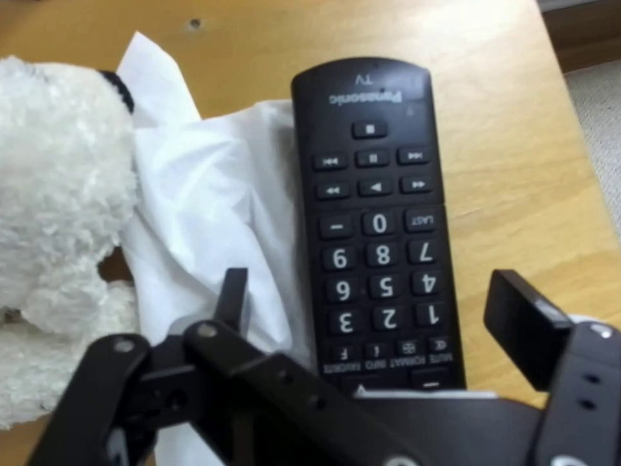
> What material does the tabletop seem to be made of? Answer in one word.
Wood
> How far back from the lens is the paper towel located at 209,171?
about 168 millimetres
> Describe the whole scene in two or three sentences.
A black Panasonic TV remote lies upside down to the camera on a wooden surface, partly over a crumpled white sheet. A fluffy white stuffed toy sits at the left edge. Black gripper parts reach in along the bottom of the view.
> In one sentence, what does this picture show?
It shows a robot gripper over a table holding a black remote control, a crumpled white sheet and a fluffy white plush toy.
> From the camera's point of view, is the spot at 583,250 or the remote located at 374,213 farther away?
the spot at 583,250
